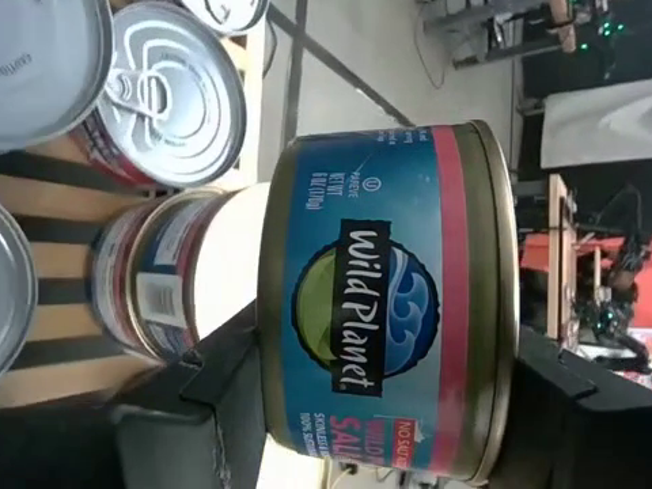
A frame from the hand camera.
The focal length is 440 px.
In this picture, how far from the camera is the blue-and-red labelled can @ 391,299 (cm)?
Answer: 7.5 cm.
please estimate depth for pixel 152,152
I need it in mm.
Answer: 201 mm.
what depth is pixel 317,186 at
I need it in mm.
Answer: 84 mm.
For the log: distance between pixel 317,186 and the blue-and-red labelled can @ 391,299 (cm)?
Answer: 2.5 cm.
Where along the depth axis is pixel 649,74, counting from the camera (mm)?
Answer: 3831 mm.
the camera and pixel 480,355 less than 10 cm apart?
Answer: Yes.
